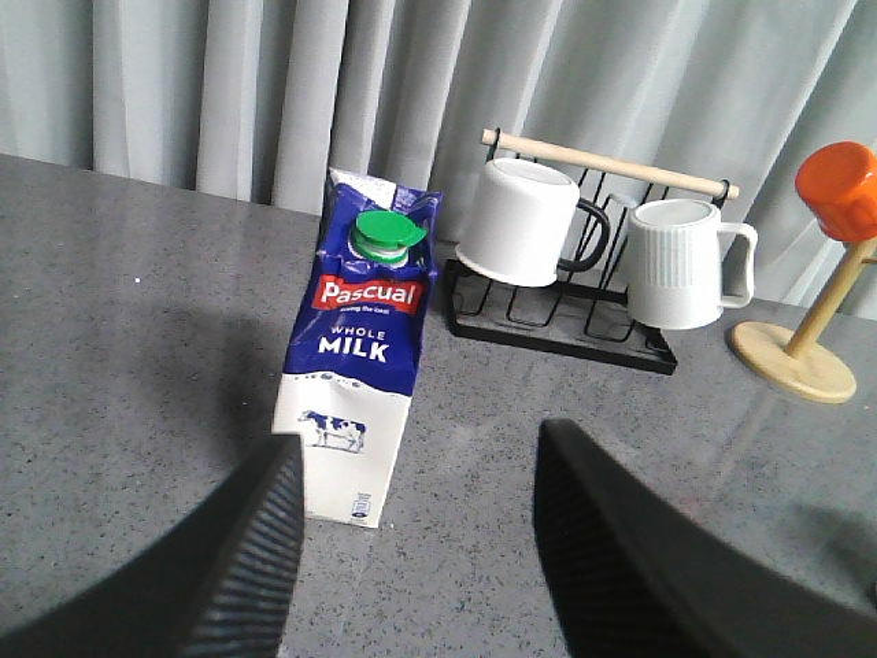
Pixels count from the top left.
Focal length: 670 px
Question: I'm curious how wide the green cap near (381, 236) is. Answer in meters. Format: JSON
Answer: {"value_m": 0.029}

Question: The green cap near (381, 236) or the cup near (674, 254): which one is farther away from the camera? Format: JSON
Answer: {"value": "cup"}

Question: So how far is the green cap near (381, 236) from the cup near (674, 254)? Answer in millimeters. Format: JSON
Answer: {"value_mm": 340}

